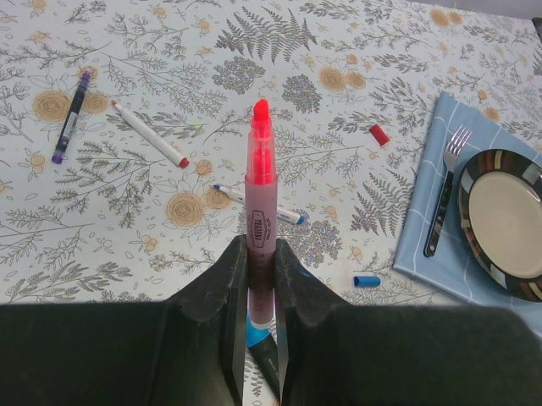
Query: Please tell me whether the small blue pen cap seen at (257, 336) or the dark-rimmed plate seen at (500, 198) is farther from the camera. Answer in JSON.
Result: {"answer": "dark-rimmed plate"}
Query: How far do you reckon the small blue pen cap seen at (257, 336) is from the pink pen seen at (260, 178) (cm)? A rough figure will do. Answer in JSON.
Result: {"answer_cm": 27}
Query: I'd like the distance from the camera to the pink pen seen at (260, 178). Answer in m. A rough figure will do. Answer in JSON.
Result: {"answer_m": 0.11}
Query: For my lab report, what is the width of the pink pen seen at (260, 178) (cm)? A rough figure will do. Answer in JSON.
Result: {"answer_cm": 1}
